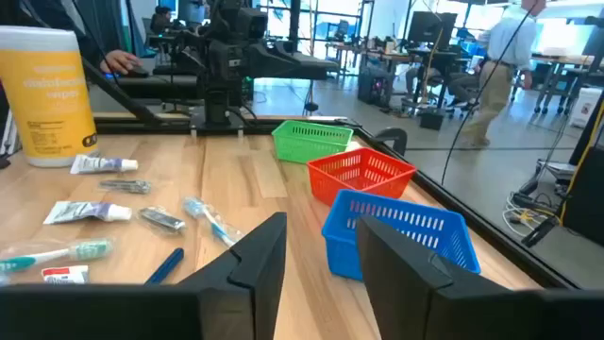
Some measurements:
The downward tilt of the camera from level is 26 degrees.
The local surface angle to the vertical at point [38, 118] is 1 degree.
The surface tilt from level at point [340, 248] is 81 degrees.
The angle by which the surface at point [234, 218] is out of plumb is 90 degrees.
